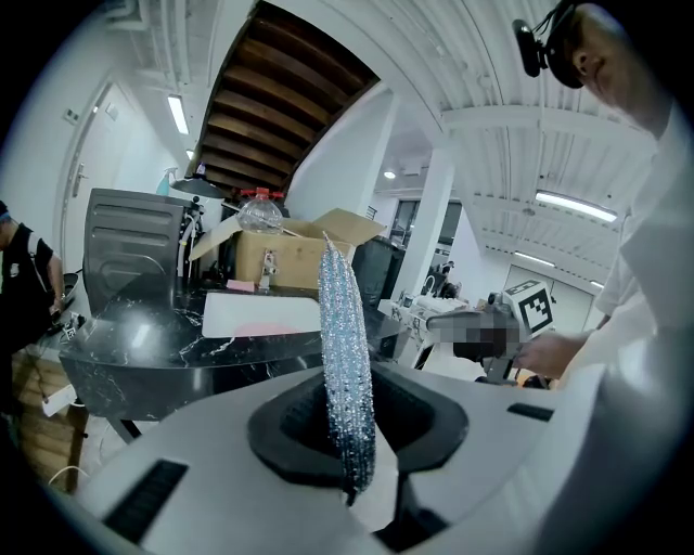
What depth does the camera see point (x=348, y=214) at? 119 cm
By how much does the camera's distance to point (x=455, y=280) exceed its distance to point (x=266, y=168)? 277 cm
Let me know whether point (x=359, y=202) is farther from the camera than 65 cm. yes
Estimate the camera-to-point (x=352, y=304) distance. 9 cm
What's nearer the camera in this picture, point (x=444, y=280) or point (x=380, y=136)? point (x=380, y=136)
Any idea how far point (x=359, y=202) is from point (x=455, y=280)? 481 cm
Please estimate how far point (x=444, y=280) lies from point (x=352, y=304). 409 cm
